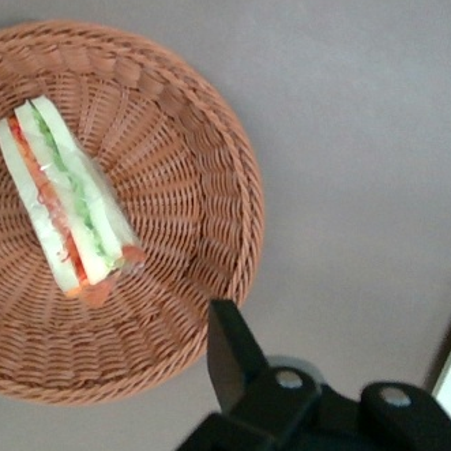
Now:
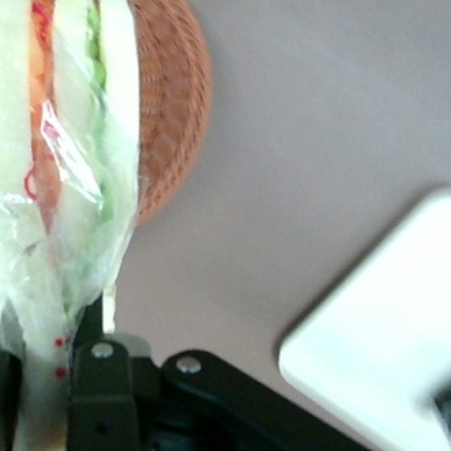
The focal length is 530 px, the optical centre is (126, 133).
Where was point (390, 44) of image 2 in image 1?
[422, 30]
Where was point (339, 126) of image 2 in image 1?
[401, 136]
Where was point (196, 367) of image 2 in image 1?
on the gripper
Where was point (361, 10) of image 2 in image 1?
[377, 6]
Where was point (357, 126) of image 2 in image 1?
[421, 129]
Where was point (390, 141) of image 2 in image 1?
out of view
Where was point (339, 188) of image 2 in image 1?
[428, 204]
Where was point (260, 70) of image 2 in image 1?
[293, 108]
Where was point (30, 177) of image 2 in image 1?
moved
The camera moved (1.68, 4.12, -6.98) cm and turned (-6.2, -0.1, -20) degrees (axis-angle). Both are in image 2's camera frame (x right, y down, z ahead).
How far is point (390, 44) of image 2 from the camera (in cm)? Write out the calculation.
In image 1: (422, 30)
Lens distortion: small
Corrected for the turn = (422, 30) rotated by (6.2, 0.1, 20) degrees = (456, 81)
Disparity in x = 456 − 390 = 66 px
Pixels from centre = 456 − 126 = 330 px
Depth = (focal length × move right − pixels from centre × move ahead) / disparity = (530 × 1.68 − 330 × (-6.98)) / 66 = (890.4 − (-2303.4)) / 66 = 3193.8 / 66 = 48.4 cm
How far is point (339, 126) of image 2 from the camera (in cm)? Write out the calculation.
In image 1: (401, 136)
Lens distortion: small
Corrected for the turn = (401, 136) rotated by (6.2, 0.1, 20) degrees = (393, 174)
Disparity in x = 393 − 339 = 54 px
Pixels from centre = 393 − 126 = 267 px
Depth = (focal length × move right − pixels from centre × move ahead) / disparity = (530 × 1.68 − 267 × (-6.98)) / 54 = (890.4 − (-1863.66)) / 54 = 2754.06 / 54 = 51.0 cm
